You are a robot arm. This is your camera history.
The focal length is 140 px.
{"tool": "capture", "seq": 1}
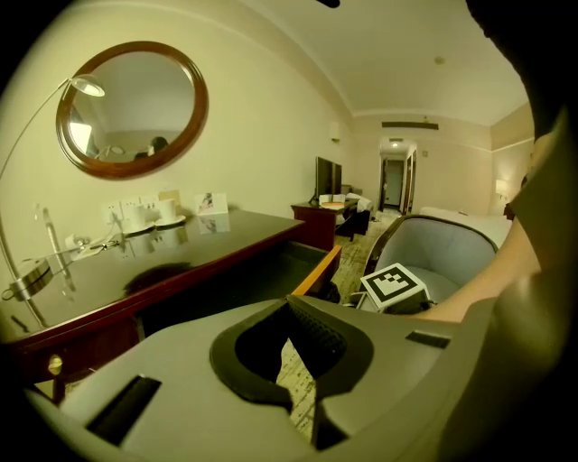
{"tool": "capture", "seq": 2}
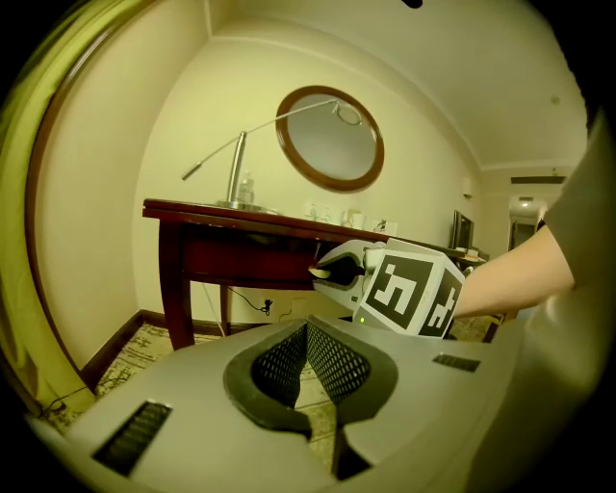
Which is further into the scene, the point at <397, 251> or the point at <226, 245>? The more distant is the point at <226, 245>.
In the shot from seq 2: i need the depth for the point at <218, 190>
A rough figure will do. I'd estimate 0.7 m.
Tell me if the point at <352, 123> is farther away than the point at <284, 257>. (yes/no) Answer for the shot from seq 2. yes
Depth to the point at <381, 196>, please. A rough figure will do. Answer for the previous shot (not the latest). That's 4.0 m.
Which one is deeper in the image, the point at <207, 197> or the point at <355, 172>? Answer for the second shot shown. I think the point at <355, 172>.
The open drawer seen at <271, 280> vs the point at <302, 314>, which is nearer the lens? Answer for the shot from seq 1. The point at <302, 314> is nearer.
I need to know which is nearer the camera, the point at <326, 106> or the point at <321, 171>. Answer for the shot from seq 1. The nearer one is the point at <321, 171>.
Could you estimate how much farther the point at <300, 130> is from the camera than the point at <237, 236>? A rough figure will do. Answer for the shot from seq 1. About 0.9 m.
